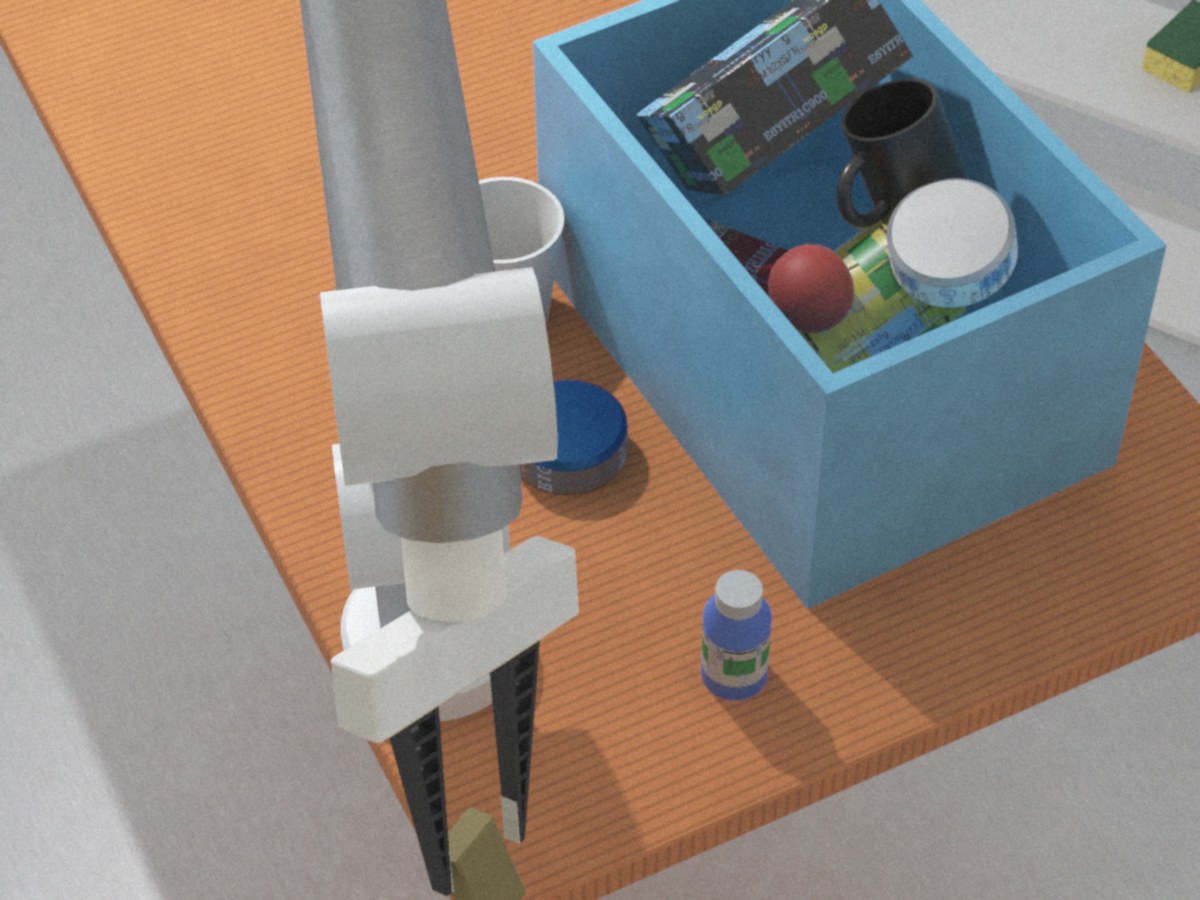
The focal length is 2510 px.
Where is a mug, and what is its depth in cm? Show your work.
Position in the image: (895, 147)
Endpoints: (842, 170), (950, 129)
Apparent size = √((950 - 842)² + (170 - 129)²) = 116 px
True size ≈ 7.9 cm
Depth = focal length · true size / apparent size = 2510 · 7.9 / 116 = 170.9 cm
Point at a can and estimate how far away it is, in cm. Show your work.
Position in the image: (582, 441)
Endpoints: (560, 493), (602, 388)
Apparent size = √((602 - 560)² + (493 - 388)²) = 113 px
True size ≈ 8.4 cm
Depth = focal length · true size / apparent size = 2510 · 8.4 / 113 = 186.6 cm
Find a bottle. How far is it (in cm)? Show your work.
Position in the image: (736, 637)
Endpoints: (702, 633), (770, 637)
Apparent size = √((770 - 702)² + (637 - 633)²) = 68 px
True size ≈ 4.4 cm
Depth = focal length · true size / apparent size = 2510 · 4.4 / 68 = 162.4 cm
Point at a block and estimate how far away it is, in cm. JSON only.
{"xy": [481, 860], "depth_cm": 129.2}
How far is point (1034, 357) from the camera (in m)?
1.63
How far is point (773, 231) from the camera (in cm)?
193.6
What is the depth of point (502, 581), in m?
1.23
